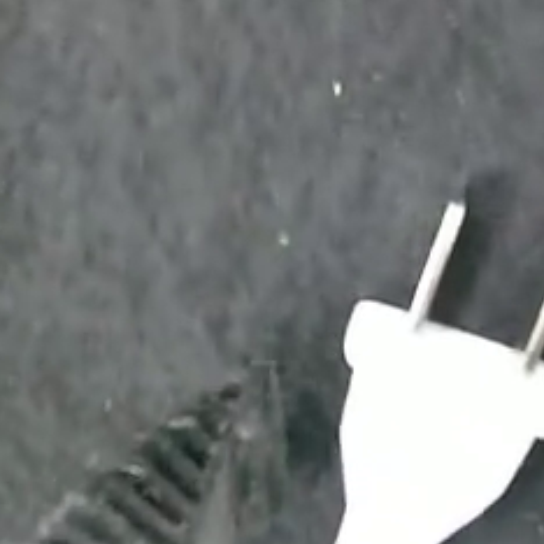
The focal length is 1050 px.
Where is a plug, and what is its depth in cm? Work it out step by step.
Location: (431, 461)
Opposite edges: (341, 424), (533, 446)
Span in pixels = √((533 - 341)² + (446 - 424)²) = 193 px
Actual span ≈ 2.1 cm
Depth = focal length × actual span / span in pixels = 1050 × 2.1 / 193 = 11.4 cm
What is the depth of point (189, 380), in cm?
12.0
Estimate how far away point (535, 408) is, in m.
0.115
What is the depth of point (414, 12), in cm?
10.6
